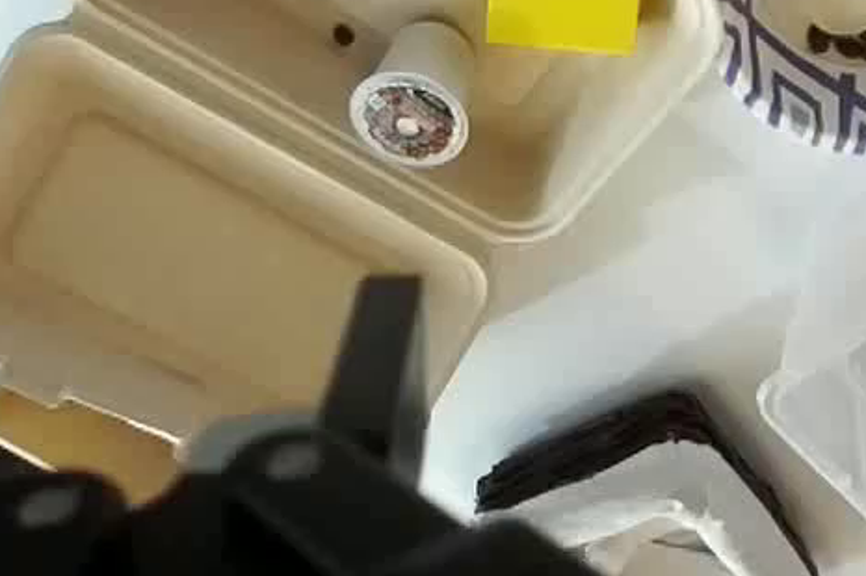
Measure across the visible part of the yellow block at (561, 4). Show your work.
Actual size ≈ 6.0 cm
Edge pixels: (487, 1), (637, 9)
Size in the image = sqrt((637 - 487)^2 + (9 - 1)^2) = 150 px
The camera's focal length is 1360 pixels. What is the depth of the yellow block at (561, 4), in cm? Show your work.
Distance = focal length * actual size / size in the image = 1360 * 6.0 / 150 = 54.4 cm
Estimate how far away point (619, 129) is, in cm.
57.2
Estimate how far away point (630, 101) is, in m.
0.57
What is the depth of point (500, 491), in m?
0.70
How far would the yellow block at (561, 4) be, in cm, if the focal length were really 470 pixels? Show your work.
Distance = focal length * actual size / size in the image = 470 * 6.0 / 150 = 18.8 cm
